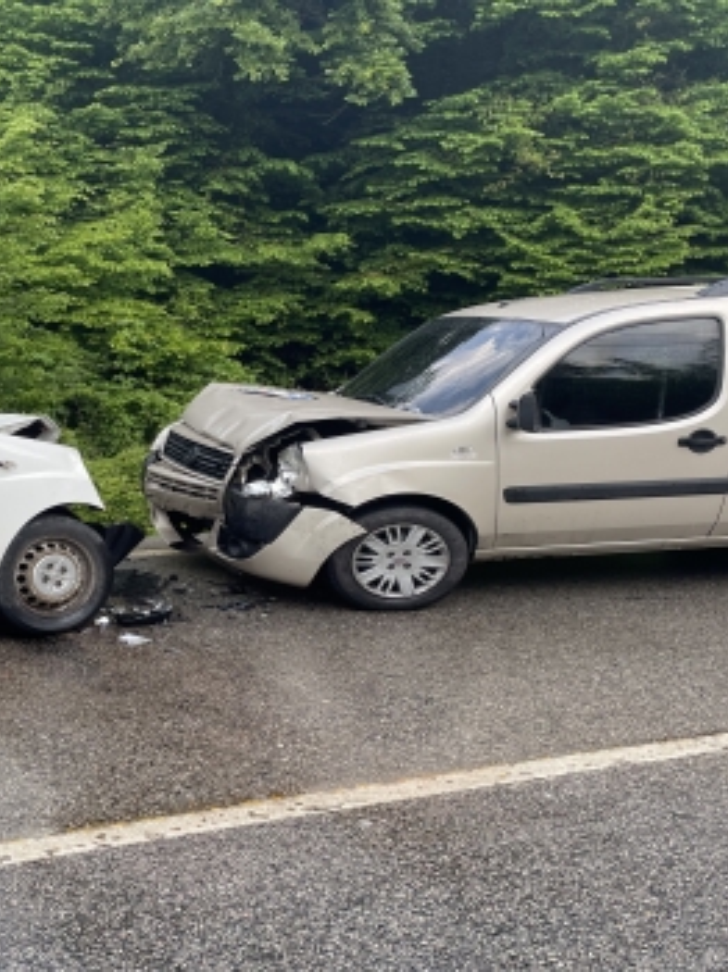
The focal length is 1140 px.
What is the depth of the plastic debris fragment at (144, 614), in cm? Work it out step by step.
Endpoints: (108, 617), (173, 608)
Physical size: about 33.5 cm
Size in the image = sqrt((173 - 108)^2 + (617 - 608)^2) = 66 px
Depth = focal length * physical size / size in the image = 1140 * 33.5 / 66 = 578.6 cm
